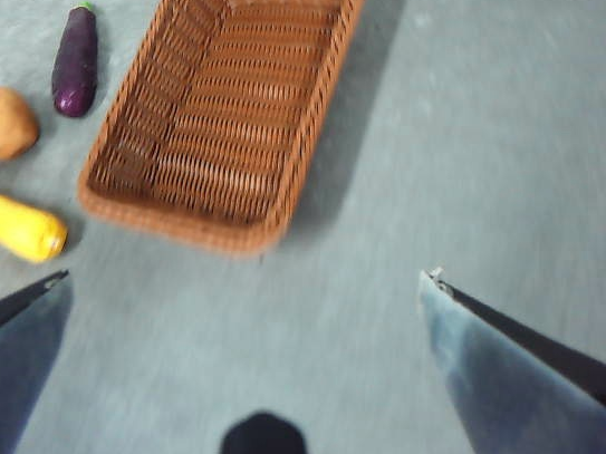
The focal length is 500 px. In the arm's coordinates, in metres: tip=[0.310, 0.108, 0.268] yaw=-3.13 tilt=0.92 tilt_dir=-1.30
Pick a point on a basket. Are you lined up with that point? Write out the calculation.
Basket: pixel (233, 88)
Going straight down, the gripper lands at: (367, 396)
Gap right in the picture ≈ -0.097 m
Gap up in the picture ≈ 0.268 m
Picture right, in the arm's axes = (cos(yaw), sin(yaw)) = (cos(-3.13), sin(-3.13)) = (-1.000, -0.012)
Picture up, in the arm's axes = (-sin(yaw), cos(yaw)) = (0.012, -1.000)
Move = gap right × picture right + gap up × picture up = -0.097 × (-1.000, -0.012) + 0.268 × (0.012, -1.000) = (0.100, -0.267) m
Goal = tip + move = (0.310, 0.108) + (0.100, -0.267) = (0.410, -0.159) m
Distance to move = √(0.100² + (-0.267)²) = 0.285 m
Lined up (within 0.02 m)? 0.285 ≥ 0.02, so no
